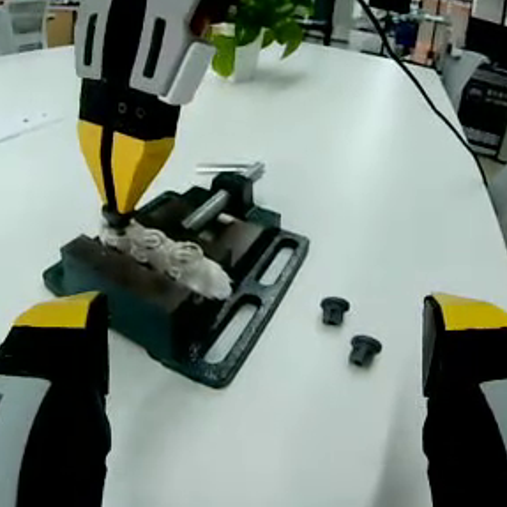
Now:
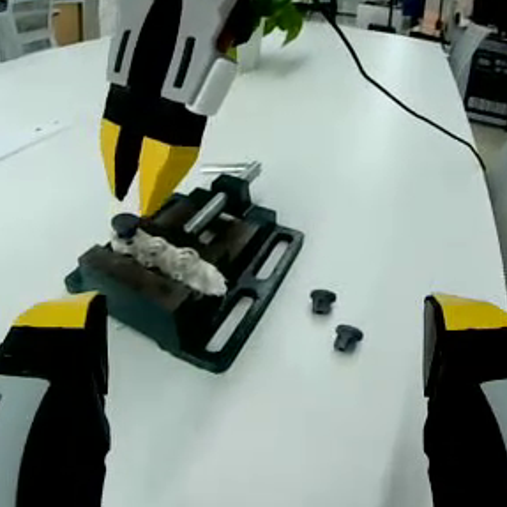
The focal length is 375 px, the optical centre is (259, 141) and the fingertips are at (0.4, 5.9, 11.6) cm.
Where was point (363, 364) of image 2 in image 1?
[380, 376]
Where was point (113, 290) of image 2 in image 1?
[99, 285]
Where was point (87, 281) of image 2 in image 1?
[69, 274]
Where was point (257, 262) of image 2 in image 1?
[259, 267]
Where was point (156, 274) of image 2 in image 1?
[150, 271]
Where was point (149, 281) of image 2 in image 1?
[141, 278]
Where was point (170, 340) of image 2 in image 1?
[162, 345]
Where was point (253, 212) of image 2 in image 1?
[256, 214]
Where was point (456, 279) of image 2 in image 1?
[459, 283]
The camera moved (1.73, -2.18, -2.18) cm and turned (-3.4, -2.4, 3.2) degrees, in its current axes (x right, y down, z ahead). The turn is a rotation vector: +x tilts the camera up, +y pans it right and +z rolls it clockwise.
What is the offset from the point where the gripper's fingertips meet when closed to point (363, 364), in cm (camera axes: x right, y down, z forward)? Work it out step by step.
Same point in image 1: (380, 376)
Lens distortion: too large to triangulate
Estimated depth: about 20.7 cm
Right of the camera: about 6.8 cm
Down from the camera: about 14.6 cm
From the fingertips = (right, down, depth) - fingertips = (6.8, 14.6, 20.7) - (0.4, 5.9, 11.6) = (6.4, 8.7, 9.1) cm
Between the fingers? no
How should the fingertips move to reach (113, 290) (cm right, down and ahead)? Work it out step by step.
Same point in image 1: (99, 285)
Lens distortion: too large to triangulate
Estimated depth: about 21.3 cm
Right of the camera: about -9.3 cm
Down from the camera: about 9.5 cm
From the fingertips = (right, down, depth) - fingertips = (-9.3, 9.5, 21.3) - (0.4, 5.9, 11.6) = (-9.7, 3.6, 9.7) cm
Between the fingers? no
